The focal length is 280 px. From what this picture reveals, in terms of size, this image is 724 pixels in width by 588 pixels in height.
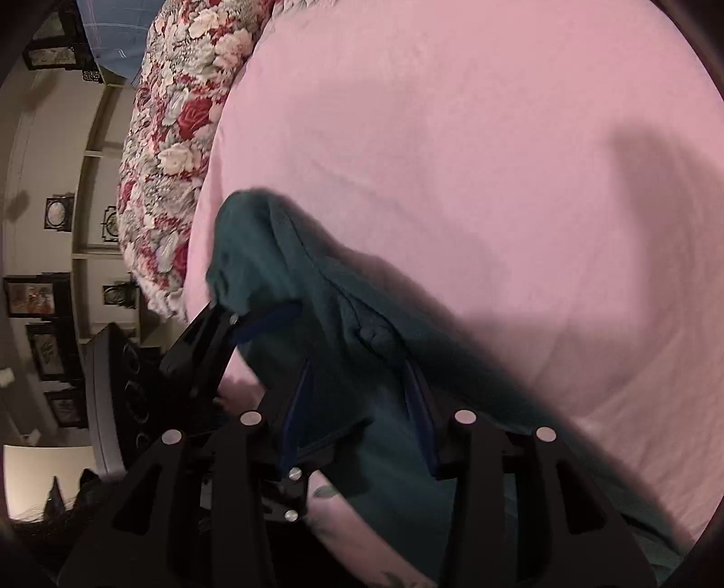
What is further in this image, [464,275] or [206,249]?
[206,249]

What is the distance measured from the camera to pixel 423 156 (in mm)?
132

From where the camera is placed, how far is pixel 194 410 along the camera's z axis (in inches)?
6.18

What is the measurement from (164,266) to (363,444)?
0.440m

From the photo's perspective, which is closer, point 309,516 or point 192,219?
point 309,516

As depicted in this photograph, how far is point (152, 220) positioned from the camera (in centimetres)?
37.2

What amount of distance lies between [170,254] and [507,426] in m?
0.499

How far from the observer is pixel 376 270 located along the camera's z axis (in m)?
0.154

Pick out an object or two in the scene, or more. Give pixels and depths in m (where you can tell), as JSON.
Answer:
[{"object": "pants", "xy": [281, 253], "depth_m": 0.202}, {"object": "wall", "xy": [54, 158]}]

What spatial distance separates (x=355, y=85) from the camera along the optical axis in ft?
0.534

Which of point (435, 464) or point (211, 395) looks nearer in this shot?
point (435, 464)

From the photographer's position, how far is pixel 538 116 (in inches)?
3.47

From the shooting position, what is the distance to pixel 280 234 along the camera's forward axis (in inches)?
7.82

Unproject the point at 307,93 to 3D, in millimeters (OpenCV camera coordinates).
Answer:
(-45, -181, 200)

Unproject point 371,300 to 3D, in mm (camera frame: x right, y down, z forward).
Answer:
(7, 3, 142)

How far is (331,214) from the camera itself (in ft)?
0.586

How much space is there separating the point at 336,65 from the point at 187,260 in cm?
38.7

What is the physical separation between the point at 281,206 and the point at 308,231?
42 millimetres
